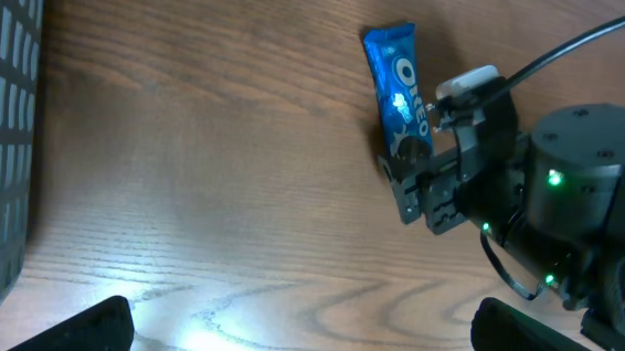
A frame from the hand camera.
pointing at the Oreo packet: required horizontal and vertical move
right 3.7 in, up 1.9 in
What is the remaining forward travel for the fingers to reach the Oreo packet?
13.2 in
